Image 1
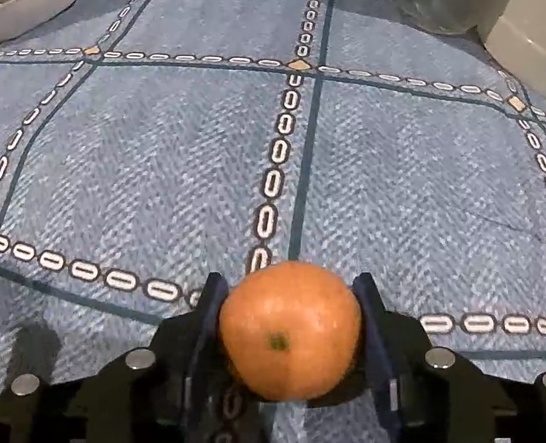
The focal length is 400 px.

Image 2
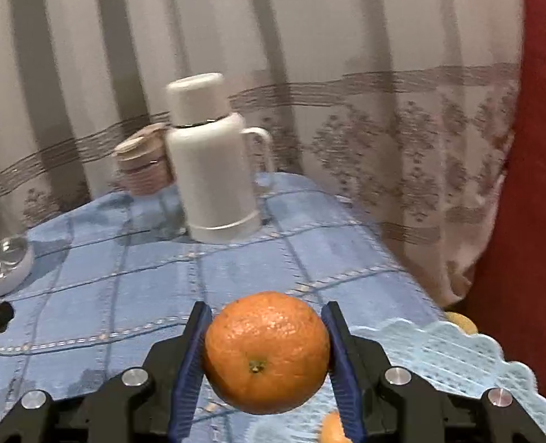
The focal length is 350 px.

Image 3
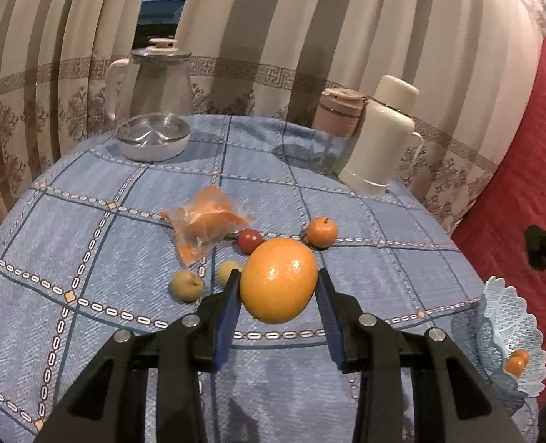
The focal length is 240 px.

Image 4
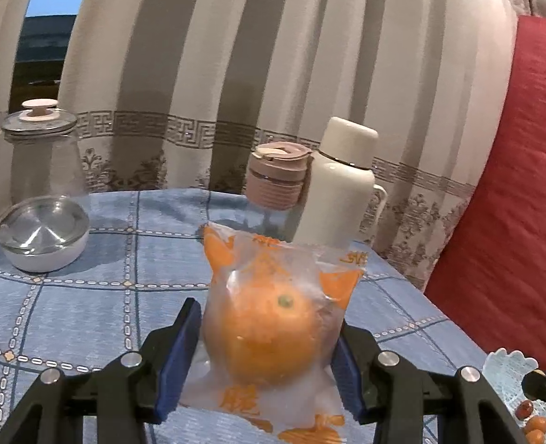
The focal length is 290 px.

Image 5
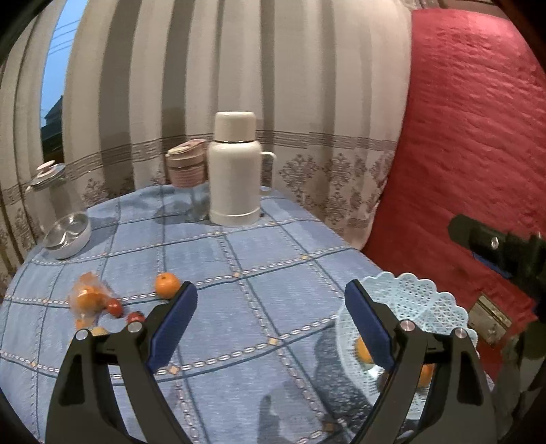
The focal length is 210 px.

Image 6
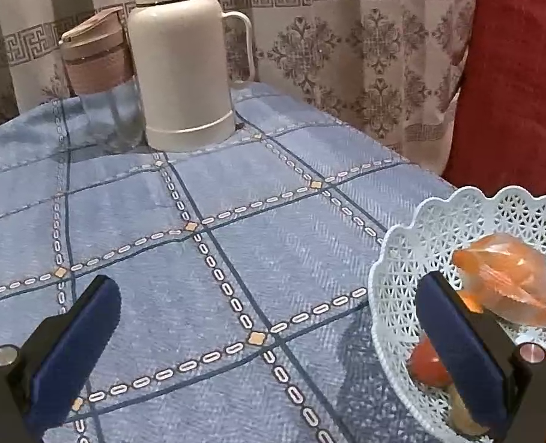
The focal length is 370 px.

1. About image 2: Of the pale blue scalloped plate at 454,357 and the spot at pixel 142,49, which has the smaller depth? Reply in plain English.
The pale blue scalloped plate at 454,357, it seems.
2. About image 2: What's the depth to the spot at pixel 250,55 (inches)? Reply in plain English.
Its depth is about 26.2 in.
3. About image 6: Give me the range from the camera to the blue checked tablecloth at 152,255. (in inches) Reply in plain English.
Maybe 11.7 in.
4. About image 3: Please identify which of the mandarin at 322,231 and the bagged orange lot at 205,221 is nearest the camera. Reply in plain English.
That's the bagged orange lot.
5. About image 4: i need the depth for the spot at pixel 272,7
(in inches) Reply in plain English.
Estimated at 18.6 in.
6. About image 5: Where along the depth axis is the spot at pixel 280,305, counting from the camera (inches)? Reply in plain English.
Roughly 11.2 in.
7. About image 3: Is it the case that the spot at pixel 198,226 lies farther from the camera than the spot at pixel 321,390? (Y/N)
Y
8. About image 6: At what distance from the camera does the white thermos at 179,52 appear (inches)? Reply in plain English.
Somewhere near 14.8 in.
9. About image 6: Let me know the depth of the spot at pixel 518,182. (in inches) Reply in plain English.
Close to 34.7 in.
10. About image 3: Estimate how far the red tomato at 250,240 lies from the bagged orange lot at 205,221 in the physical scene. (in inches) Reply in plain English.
Estimated: 2.1 in.
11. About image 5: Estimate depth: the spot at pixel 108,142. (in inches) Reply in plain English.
The camera is 17.5 in from the spot at pixel 108,142.
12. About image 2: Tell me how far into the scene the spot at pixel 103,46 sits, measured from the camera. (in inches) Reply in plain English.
Looks like 22.9 in.
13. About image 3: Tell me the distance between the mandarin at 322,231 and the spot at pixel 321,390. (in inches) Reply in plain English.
Looks like 7.2 in.
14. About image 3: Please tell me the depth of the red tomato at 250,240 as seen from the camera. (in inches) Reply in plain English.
The camera is 10.0 in from the red tomato at 250,240.
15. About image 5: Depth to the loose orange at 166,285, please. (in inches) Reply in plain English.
Approximately 10.5 in.
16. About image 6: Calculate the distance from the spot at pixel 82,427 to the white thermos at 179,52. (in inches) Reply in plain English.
~14.8 in
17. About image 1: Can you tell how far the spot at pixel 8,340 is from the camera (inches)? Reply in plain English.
Depth: 4.7 in.
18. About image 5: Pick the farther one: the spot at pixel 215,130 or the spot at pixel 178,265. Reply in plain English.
The more distant is the spot at pixel 215,130.
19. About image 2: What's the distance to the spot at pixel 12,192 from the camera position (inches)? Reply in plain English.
It's roughly 23.3 in from the lens.
